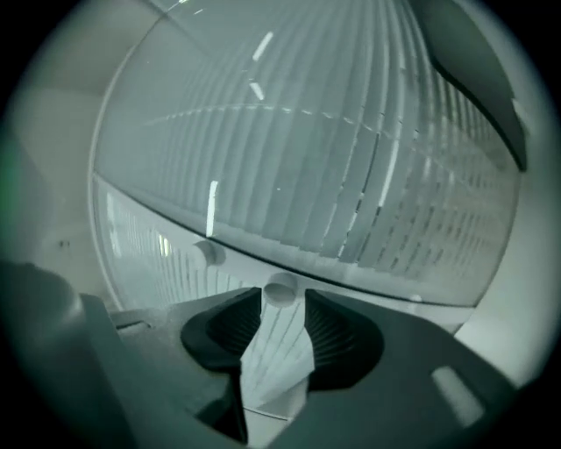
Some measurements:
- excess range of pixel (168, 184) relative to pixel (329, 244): 3.8 cm
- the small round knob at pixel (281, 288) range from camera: 10.3 cm
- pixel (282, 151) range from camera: 12.5 cm
